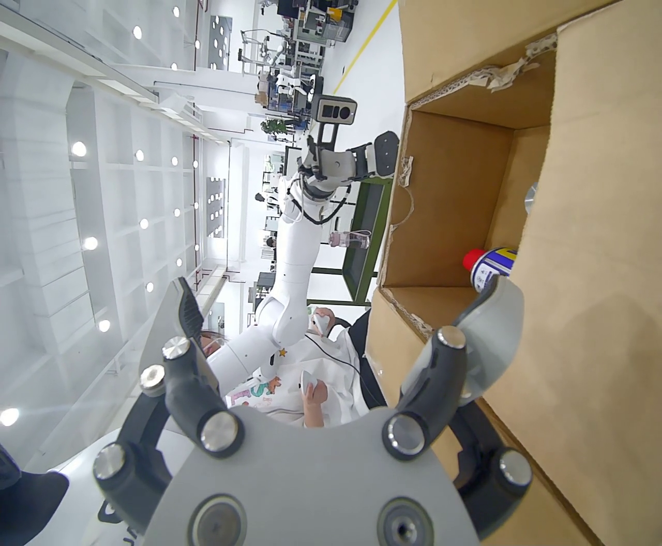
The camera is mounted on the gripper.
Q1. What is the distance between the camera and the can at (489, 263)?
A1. ~0.9ft

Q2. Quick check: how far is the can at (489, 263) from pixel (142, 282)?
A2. ~22.3ft

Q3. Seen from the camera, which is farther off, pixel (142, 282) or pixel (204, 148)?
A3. pixel (204, 148)

